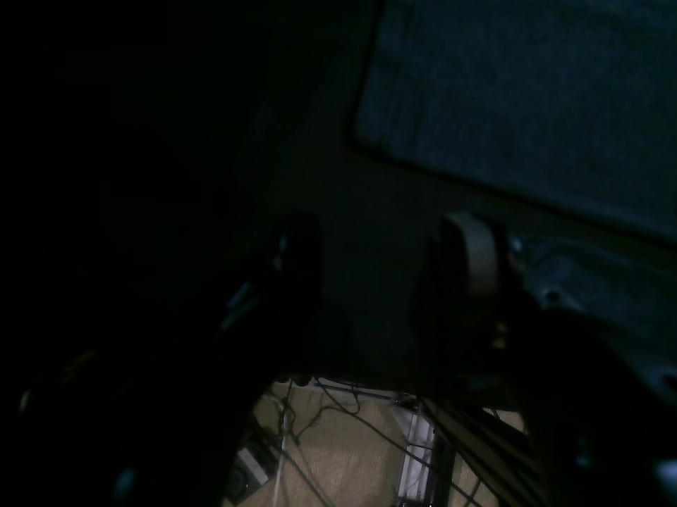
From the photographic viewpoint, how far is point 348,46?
0.21m

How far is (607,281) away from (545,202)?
0.179ft

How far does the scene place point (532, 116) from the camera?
0.20 m

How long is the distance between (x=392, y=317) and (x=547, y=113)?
0.15 metres

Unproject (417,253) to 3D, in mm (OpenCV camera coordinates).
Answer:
(40, 0, 191)

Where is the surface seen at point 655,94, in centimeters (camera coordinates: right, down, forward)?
(19.2, -9.8, 20.9)

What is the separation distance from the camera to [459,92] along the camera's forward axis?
0.671 ft

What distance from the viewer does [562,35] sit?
212mm

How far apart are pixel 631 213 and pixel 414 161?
0.419 ft

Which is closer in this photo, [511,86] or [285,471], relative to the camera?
[511,86]

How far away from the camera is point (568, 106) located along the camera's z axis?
8.10 inches

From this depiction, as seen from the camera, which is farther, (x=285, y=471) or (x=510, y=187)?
(x=285, y=471)

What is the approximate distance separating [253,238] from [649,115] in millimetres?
239

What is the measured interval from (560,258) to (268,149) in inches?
6.40

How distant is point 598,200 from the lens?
197mm

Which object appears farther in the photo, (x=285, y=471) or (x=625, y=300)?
(x=285, y=471)

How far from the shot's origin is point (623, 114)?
0.677 ft

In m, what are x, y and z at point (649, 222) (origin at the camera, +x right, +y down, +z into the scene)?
(0.176, -0.018, 0.195)

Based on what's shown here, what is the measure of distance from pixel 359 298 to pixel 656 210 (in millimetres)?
177

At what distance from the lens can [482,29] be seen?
211 mm

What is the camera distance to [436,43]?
20.8 centimetres
